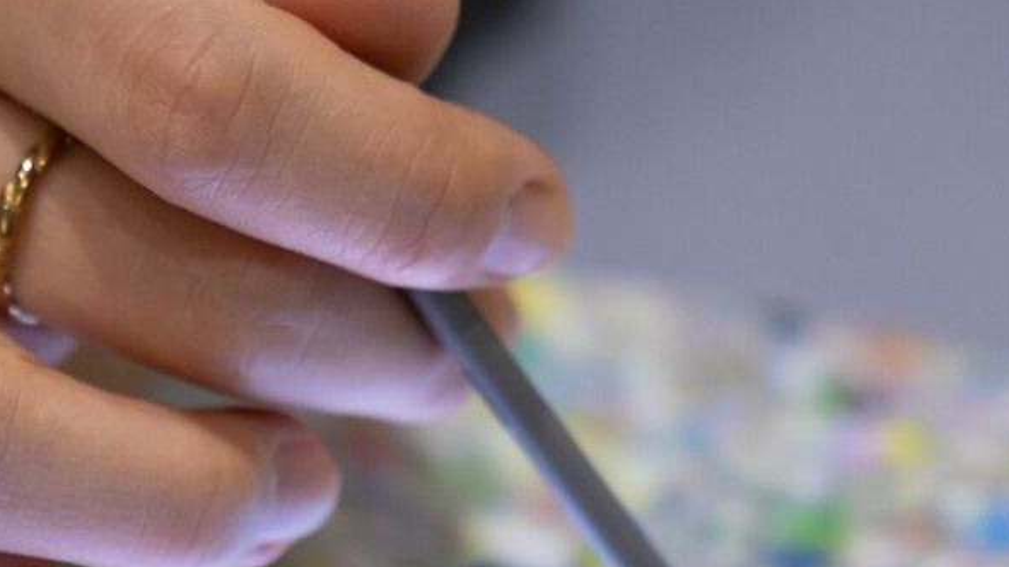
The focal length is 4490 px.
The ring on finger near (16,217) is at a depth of 17.3 in.
